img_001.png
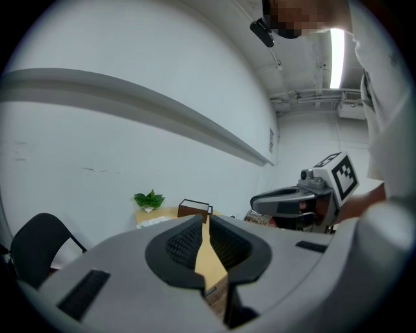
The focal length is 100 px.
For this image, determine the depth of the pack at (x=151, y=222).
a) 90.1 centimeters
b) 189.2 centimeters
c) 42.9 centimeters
c

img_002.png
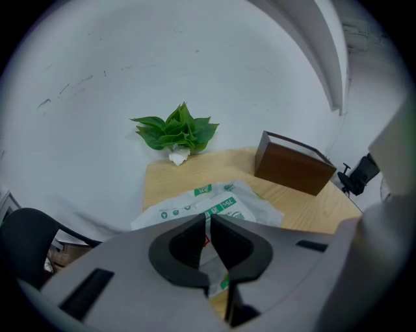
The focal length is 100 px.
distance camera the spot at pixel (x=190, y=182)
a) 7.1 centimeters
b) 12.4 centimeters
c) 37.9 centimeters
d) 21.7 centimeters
d

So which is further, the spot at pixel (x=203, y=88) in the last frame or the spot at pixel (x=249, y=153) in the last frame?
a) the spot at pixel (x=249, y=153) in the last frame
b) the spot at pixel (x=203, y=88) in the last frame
a

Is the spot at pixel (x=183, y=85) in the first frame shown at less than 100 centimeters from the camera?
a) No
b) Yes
b

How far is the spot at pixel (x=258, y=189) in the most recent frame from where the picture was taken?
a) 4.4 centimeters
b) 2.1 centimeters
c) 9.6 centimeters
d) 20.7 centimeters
d

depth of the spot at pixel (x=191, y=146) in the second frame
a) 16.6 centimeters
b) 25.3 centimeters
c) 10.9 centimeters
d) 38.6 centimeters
b

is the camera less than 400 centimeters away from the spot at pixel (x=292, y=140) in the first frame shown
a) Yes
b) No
a

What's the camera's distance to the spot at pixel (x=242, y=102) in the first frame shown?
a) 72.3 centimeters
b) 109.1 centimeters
b

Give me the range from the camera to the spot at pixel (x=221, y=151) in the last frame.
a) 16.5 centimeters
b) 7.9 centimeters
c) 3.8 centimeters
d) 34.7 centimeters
d

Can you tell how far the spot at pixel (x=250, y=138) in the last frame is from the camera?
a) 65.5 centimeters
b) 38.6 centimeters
b

